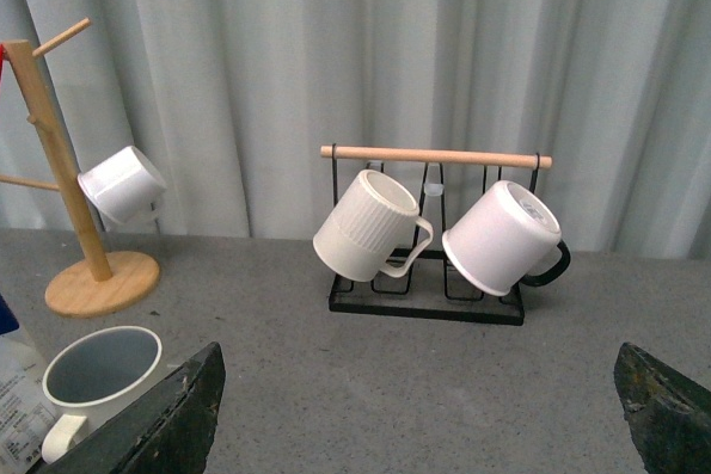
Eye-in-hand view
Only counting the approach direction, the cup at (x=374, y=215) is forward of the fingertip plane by 13.8 inches.
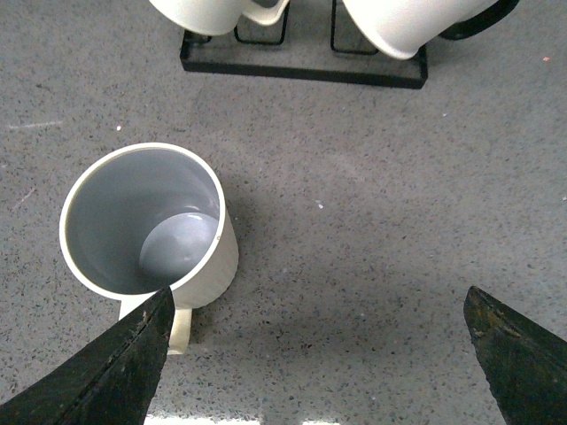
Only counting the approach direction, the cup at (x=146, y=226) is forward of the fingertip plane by 5.7 inches.
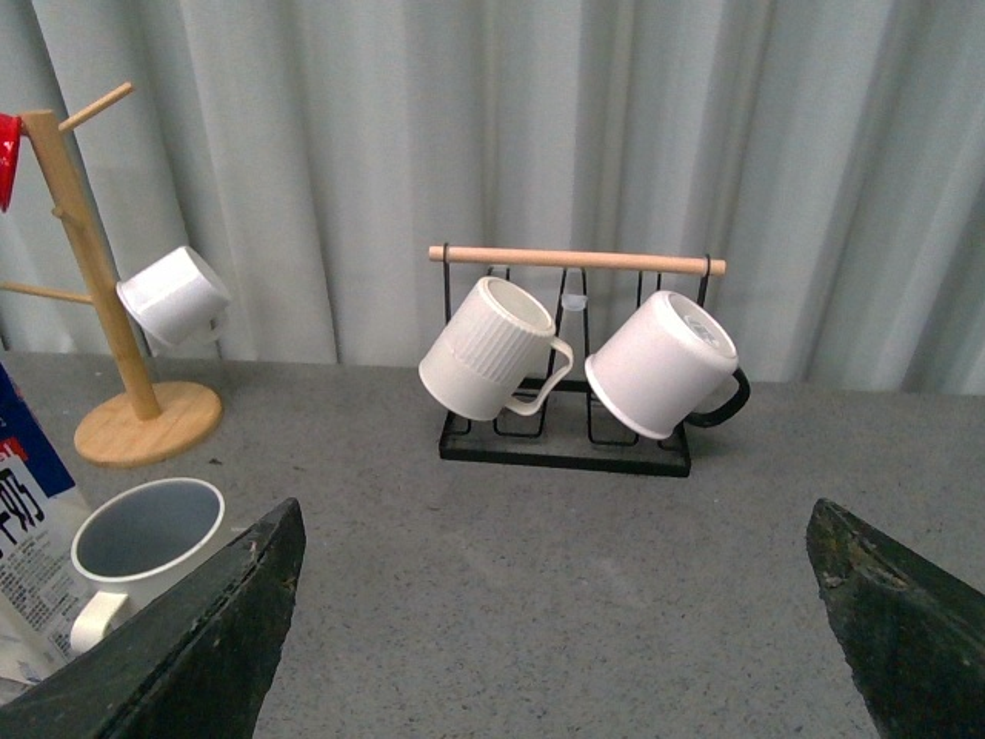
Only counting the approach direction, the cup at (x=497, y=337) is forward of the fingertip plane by 13.8 inches.
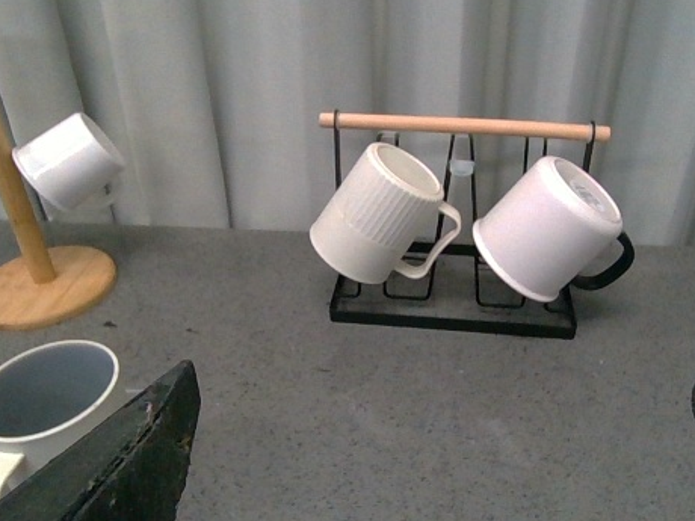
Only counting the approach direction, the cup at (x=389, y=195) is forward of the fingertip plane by 13.8 inches.
